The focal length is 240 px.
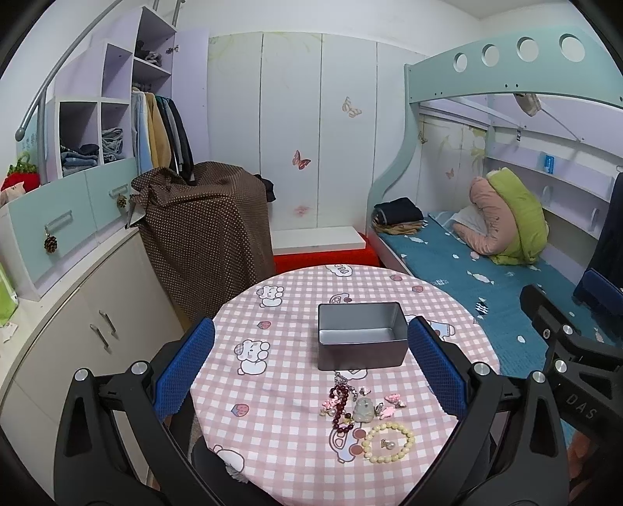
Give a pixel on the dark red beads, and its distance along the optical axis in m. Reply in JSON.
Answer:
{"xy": [342, 407], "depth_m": 0.284}

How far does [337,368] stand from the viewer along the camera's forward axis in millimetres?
346

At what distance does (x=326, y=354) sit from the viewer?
1.080ft

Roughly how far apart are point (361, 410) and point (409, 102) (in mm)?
1773

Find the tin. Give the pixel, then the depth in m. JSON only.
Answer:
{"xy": [361, 356], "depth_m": 0.331}

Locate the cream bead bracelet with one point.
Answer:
(388,444)

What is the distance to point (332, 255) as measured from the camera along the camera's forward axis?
4.823 feet

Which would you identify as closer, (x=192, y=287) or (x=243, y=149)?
(x=192, y=287)

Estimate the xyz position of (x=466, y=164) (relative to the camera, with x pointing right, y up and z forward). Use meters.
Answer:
(1.308, 0.724, 1.626)

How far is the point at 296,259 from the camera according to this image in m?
1.453

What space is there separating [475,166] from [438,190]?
0.478 metres

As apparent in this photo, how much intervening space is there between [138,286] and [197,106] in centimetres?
113.9

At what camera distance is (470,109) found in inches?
54.13

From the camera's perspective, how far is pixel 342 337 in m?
0.412

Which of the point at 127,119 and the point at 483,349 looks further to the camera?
the point at 127,119

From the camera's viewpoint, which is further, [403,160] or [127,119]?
[403,160]

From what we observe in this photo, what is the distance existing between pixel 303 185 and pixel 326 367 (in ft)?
4.616

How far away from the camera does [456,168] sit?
1.634 m

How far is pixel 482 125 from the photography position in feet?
4.751

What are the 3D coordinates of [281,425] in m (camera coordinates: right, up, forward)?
(-0.042, -0.238, 0.259)
